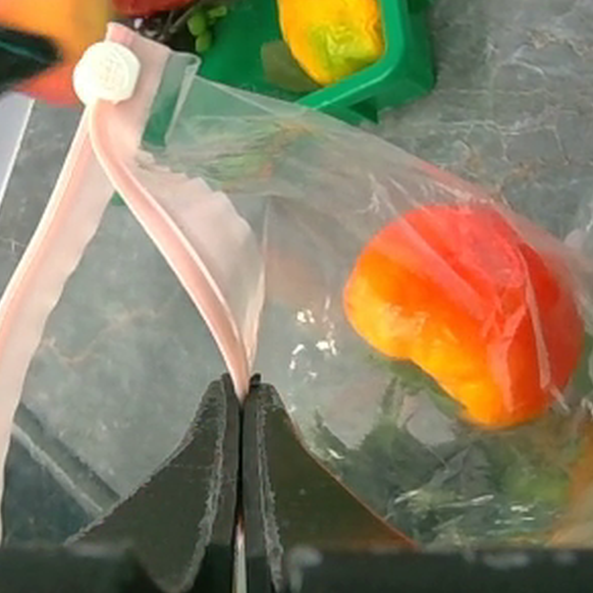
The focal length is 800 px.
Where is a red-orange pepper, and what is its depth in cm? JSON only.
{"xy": [451, 292], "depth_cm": 25.7}
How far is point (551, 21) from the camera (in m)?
0.421
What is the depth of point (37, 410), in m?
0.676
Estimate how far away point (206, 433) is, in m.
0.115
